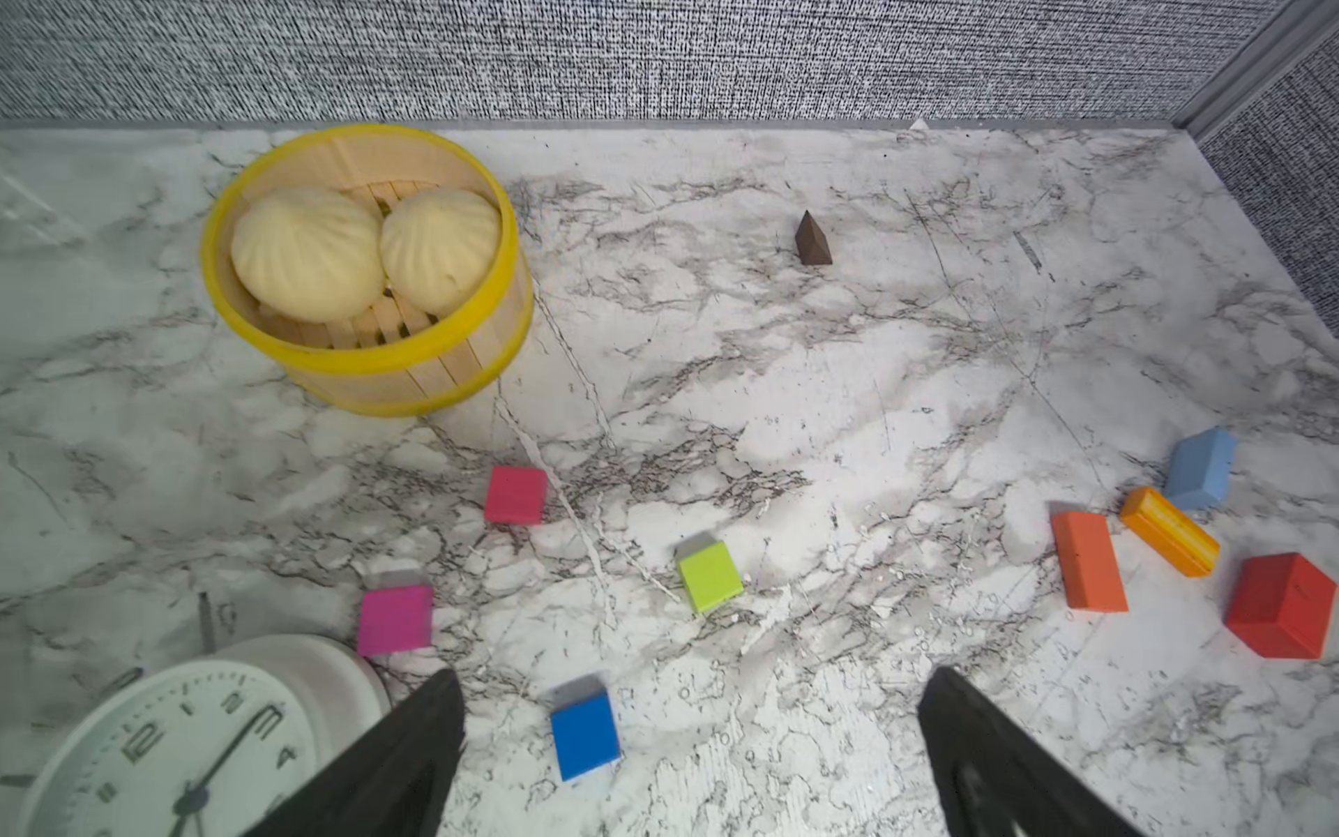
Would the pink cube seen at (x=515, y=496) go between two walls 7 cm apart? Answer: Yes
Can you tell how far the white clock is from the camera? Reply in plain English. Answer: 19.2 cm from the camera.
Tell me the distance between the camera and the magenta cube seen at (x=396, y=619). Reply in plain English. Answer: The magenta cube seen at (x=396, y=619) sits about 24.5 cm away.
